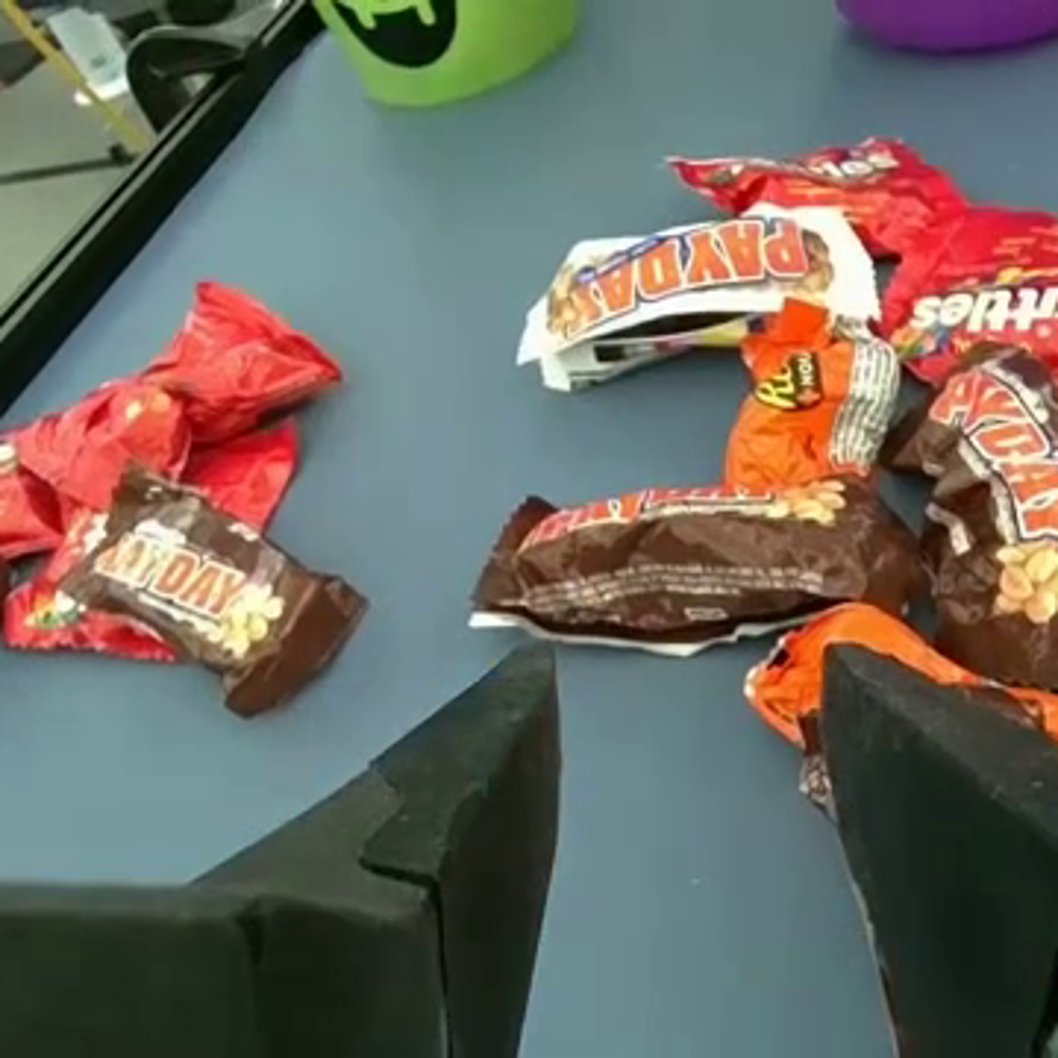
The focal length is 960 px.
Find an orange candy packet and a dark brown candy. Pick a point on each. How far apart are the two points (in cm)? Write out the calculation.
Orange candy packet: pixel (821, 365), depth ≈ 22.7 cm
Dark brown candy: pixel (180, 571), depth ≈ 24.3 cm
Difference in the image plane ≈ 16.8 cm
Depth difference = 24.3 − 22.7 = 1.6 cm
Total distance = √(difference in the image plane² + depth difference²) = √(16.8² + 1.6²) = 16.9 cm
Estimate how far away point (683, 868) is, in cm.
18.1
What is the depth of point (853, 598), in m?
0.19
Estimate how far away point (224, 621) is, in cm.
23.0
